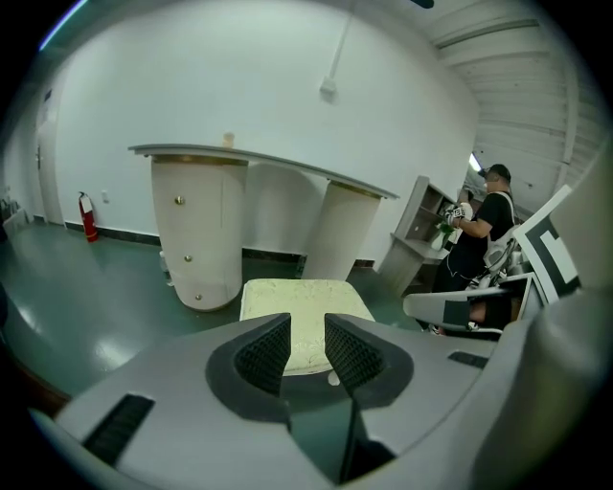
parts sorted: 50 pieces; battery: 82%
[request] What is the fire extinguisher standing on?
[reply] The green floor
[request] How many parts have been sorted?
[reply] 50 pieces have been sorted.
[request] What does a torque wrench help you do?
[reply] It helps you tighten a bolt or nut to a set torque.
[request] Distance from camera: which is greater, the stool located at column 305, row 325 or pixel column 218, row 295? Answer in a sentence.
[reply] Comparing how far the stool located at column 305, row 325 and pixel column 218, row 295 are from the camera, the farther is pixel column 218, row 295.
[request] For pixel column 224, row 177 and pixel column 286, row 297, how much farther from the camera is the first? Answer in a sentence.
[reply] Relative to the camera, pixel column 224, row 177 is deeper than pixel column 286, row 297 by 5.6 cm.
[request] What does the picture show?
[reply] A gripper points toward a pale yellow seat or stool in front of a light-coloured desk, in a white-walled room with a green floor and a person standing on the right.
[request] How far from the camera would you say pixel column 247, row 119 is? Answer in a sentence.
[reply] Pixel column 247, row 119 appears at a camera distance of 65.2 cm.
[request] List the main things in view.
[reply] Desk, pale yellow seat, fire extinguisher, door, person, shelf unit, gripper
